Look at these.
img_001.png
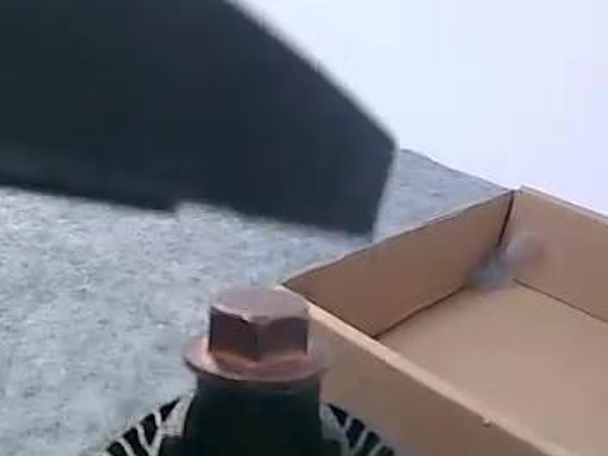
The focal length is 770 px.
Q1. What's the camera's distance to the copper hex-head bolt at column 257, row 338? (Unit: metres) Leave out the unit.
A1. 0.111

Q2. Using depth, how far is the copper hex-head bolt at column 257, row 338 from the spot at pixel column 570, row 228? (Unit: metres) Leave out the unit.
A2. 0.237

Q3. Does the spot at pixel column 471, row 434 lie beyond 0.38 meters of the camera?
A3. Nope

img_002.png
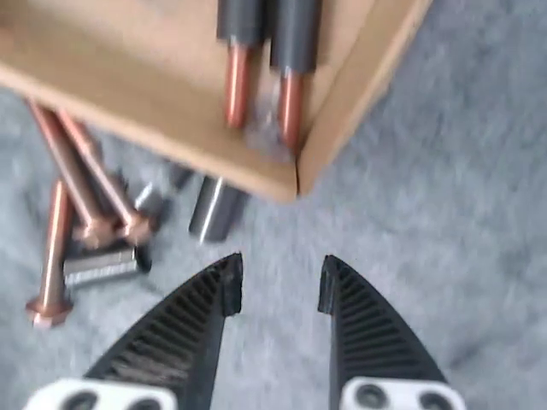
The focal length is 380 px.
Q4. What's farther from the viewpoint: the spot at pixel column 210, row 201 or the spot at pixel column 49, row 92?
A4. spot at pixel column 210, row 201

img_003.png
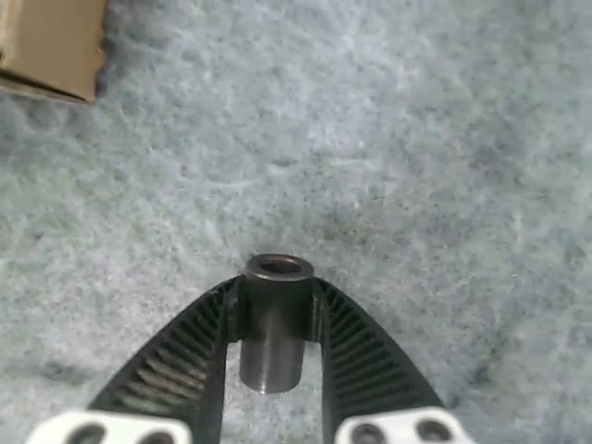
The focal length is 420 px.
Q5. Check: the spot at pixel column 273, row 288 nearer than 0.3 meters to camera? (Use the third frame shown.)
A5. Yep

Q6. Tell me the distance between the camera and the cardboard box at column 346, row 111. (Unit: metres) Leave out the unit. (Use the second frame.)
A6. 0.130

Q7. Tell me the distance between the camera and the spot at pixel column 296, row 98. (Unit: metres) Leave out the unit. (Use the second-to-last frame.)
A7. 0.152

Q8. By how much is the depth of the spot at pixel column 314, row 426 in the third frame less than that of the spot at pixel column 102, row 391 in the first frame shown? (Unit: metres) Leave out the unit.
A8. 0.105

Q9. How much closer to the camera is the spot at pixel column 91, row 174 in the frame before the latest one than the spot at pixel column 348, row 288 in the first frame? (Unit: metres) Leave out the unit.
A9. 0.093

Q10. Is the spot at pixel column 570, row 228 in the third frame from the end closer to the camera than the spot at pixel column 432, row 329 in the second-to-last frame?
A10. Nope

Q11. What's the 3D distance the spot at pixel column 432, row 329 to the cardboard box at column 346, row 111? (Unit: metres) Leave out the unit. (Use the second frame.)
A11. 0.134

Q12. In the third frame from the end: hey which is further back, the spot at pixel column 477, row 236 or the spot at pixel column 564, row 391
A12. spot at pixel column 477, row 236

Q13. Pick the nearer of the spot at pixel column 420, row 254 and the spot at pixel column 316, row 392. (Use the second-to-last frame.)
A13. spot at pixel column 420, row 254

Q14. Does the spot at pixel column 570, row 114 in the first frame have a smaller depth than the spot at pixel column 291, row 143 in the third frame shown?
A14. Nope

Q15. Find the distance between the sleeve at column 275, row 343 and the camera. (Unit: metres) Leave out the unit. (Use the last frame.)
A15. 0.113

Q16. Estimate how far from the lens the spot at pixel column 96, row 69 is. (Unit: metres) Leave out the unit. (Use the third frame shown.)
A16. 0.118

